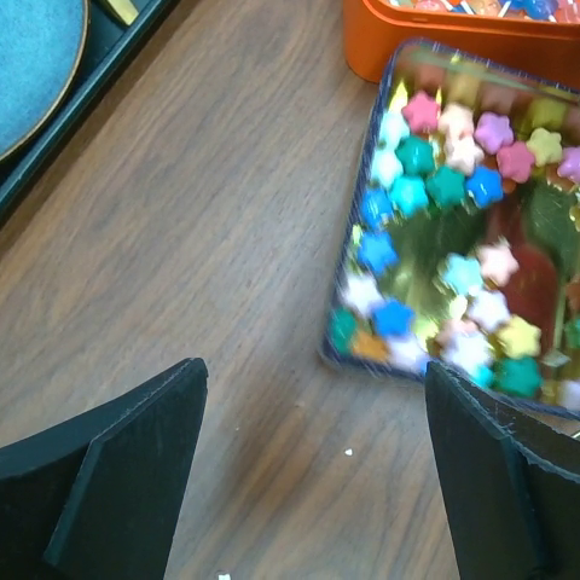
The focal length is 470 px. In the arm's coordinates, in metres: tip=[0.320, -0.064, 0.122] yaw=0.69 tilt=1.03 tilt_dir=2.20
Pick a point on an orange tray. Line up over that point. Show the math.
Orange tray: at (552, 51)
Going straight down, the gripper lands at: (304, 377)
Gap right in the picture ≈ 0.138 m
Gap up in the picture ≈ 0.182 m
Picture right, in the arm's axes = (cos(yaw), sin(yaw)) = (cos(0.69), sin(0.69)) = (0.771, 0.637)
Picture up, in the arm's axes = (-sin(yaw), cos(yaw)) = (-0.637, 0.771)
Move = gap right × picture right + gap up × picture up = 0.138 × (0.771, 0.637) + 0.182 × (-0.637, 0.771) = (-0.010, 0.228) m
New position = tip + move = (0.320, -0.064) + (-0.010, 0.228) = (0.310, 0.164) m
Distance to move = √((-0.010)² + 0.228²) = 0.228 m
Lined up already (within 0.02 m)? 0.228 ≥ 0.02, so no
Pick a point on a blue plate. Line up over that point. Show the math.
Blue plate: at (15, 51)
Going straight down, the gripper lands at: (304, 377)
Gap right in the picture ≈ -0.159 m
Gap up in the picture ≈ 0.172 m
Picture right, in the arm's axes = (cos(yaw), sin(yaw)) = (cos(0.69), sin(0.69)) = (0.771, 0.637)
Picture up, in the arm's axes = (-sin(yaw), cos(yaw)) = (-0.637, 0.771)
Move = gap right × picture right + gap up × picture up = -0.159 × (0.771, 0.637) + 0.172 × (-0.637, 0.771) = (-0.232, 0.031) m
New position = tip + move = (0.320, -0.064) + (-0.232, 0.031) = (0.088, -0.033) m
Distance to move = √((-0.232)² + 0.031²) = 0.234 m
Lined up already (within 0.02 m)? 0.234 ≥ 0.02, so no
